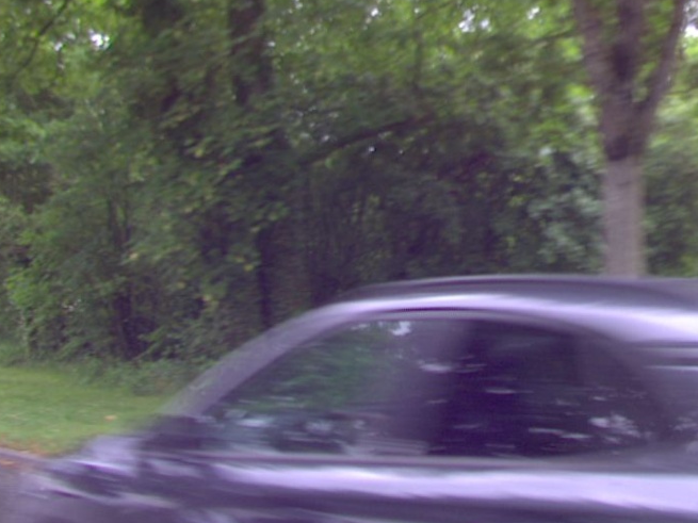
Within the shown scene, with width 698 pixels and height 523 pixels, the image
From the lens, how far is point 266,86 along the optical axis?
15.2m

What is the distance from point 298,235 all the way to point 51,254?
9.37 metres

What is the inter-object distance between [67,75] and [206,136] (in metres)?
7.16

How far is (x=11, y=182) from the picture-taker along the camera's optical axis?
2938 centimetres

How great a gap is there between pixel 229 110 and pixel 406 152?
365 cm

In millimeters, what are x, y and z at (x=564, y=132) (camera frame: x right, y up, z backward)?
(2528, 1474, -12274)

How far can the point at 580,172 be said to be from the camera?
14.4m

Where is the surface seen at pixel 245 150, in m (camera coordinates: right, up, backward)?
(-1.26, 1.37, -13.95)

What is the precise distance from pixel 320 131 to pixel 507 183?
11.1 feet

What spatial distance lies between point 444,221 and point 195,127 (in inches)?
155

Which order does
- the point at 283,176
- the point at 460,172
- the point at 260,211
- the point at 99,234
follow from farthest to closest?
the point at 99,234 → the point at 460,172 → the point at 283,176 → the point at 260,211

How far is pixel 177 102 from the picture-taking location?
47.5ft

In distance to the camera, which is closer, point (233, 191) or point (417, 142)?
point (233, 191)

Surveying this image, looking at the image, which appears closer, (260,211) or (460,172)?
(260,211)

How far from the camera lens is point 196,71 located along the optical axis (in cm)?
1354

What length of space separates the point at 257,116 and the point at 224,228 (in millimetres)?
1894

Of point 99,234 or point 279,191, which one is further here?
point 99,234

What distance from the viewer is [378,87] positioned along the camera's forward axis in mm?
14366

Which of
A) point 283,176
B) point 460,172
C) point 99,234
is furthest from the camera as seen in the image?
point 99,234

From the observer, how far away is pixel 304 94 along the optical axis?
57.1 feet

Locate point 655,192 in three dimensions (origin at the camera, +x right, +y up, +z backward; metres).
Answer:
(4.97, 1.11, -16.73)

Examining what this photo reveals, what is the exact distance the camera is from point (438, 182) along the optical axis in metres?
14.8

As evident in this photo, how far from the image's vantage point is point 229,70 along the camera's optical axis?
16.5 metres
